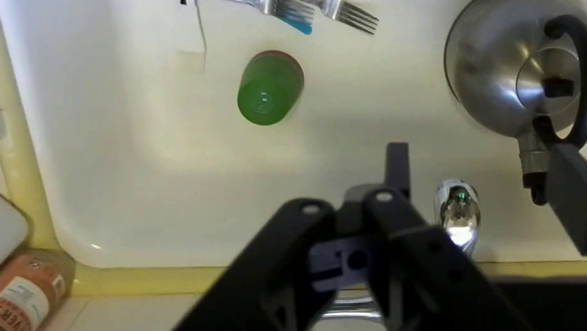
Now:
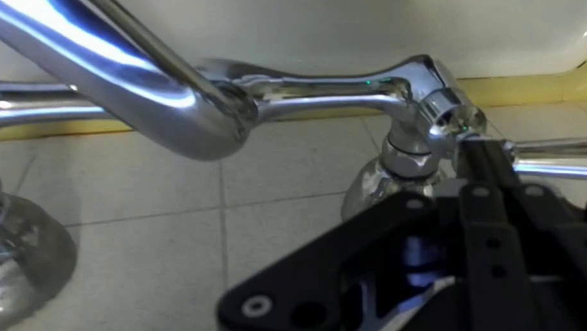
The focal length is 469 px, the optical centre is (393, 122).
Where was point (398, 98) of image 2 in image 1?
hidden
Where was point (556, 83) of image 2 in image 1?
out of view
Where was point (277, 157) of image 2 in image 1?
hidden
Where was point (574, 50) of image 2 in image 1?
out of view
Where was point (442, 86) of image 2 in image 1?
hidden
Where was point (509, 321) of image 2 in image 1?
on the gripper
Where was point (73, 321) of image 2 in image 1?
out of view
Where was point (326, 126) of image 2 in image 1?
hidden
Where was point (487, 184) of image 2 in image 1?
on the gripper
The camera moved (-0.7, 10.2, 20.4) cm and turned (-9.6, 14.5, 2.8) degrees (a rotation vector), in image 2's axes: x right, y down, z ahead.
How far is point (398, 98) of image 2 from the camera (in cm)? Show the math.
Same point in image 1: hidden, so can't triangulate
Estimated depth ≈ 22.1 cm
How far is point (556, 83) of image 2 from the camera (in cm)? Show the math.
Same point in image 1: out of view, so can't triangulate
Estimated depth ≈ 45.1 cm
